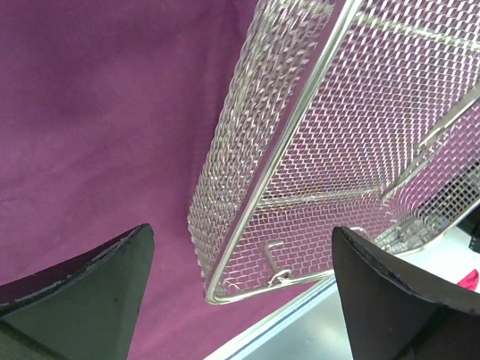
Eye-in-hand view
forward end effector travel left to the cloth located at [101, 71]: 0.070 metres
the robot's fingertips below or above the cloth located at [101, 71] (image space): below
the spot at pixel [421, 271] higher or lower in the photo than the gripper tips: lower
